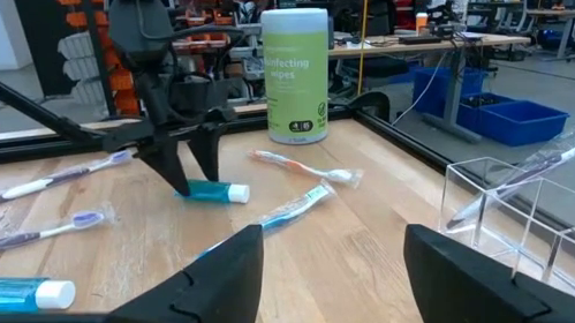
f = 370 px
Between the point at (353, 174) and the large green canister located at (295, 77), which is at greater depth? The large green canister located at (295, 77).
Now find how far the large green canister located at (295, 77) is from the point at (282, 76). 2 cm.
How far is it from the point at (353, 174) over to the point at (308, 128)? 16 cm.
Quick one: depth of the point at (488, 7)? 433 cm.
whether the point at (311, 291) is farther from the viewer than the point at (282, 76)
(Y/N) N.
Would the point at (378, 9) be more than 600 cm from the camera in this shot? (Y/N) N.
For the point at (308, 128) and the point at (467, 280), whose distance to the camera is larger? The point at (308, 128).
